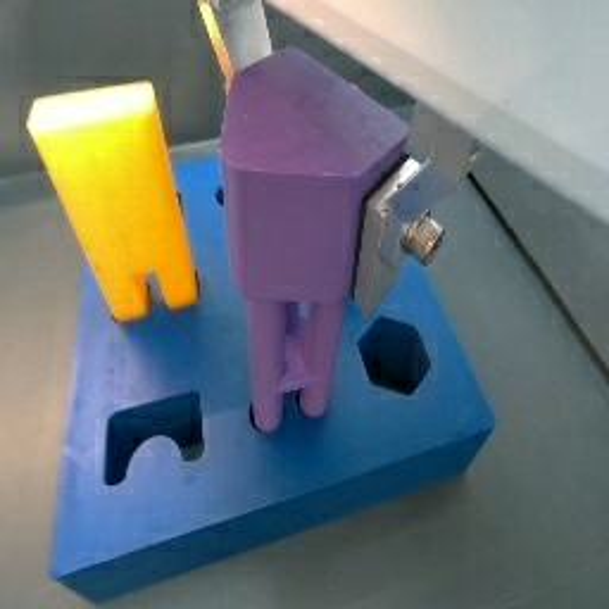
| camera depth of the point at (374, 291) | 5.2 in |
| the point at (457, 205) z distance from camera | 14.5 in |
| distance camera to the point at (151, 455) | 7.6 in |
| the point at (343, 358) distance to camera | 8.7 in |
| camera range to the point at (522, 384) | 10.6 in |
